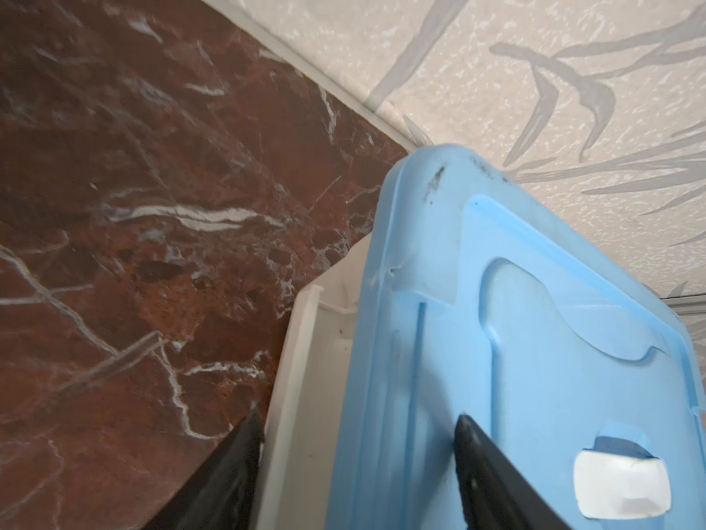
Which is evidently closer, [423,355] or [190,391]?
[423,355]

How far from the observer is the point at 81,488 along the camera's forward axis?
6.79 inches

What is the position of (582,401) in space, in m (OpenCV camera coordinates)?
(0.109, 0.060, 0.140)

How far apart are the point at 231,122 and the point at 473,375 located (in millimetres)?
271

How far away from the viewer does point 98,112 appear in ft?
0.704

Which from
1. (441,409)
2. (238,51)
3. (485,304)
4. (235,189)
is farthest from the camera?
(238,51)

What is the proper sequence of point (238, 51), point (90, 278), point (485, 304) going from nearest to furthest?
point (485, 304)
point (90, 278)
point (238, 51)

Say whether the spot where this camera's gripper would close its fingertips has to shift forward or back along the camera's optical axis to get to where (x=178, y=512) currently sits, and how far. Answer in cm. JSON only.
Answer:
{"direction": "back", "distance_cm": 3.4}

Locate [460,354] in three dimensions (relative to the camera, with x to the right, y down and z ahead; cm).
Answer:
(3.7, 2.9, 10.2)

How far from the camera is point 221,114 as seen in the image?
0.864 feet

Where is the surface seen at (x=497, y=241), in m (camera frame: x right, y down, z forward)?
(0.062, -0.010, 0.128)

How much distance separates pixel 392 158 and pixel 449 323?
0.992 feet

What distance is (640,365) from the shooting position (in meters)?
0.183

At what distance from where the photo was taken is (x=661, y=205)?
1.465 feet

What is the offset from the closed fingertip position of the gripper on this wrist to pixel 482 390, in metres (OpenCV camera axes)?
(0.046, -0.009, 0.011)

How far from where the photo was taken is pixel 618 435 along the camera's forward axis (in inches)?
5.97

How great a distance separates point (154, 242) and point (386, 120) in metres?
0.313

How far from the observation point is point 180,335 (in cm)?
21.3

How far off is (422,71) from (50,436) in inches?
16.70

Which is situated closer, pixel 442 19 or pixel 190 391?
pixel 190 391

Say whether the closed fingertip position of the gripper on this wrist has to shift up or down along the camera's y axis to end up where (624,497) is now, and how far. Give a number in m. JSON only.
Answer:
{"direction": "down", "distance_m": 0.055}

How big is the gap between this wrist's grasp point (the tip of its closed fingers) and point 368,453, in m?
0.021

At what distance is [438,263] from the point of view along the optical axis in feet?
0.337

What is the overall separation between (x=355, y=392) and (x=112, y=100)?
269mm

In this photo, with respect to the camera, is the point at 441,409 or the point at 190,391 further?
the point at 190,391

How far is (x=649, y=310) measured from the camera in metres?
0.199

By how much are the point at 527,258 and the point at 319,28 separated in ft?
1.049
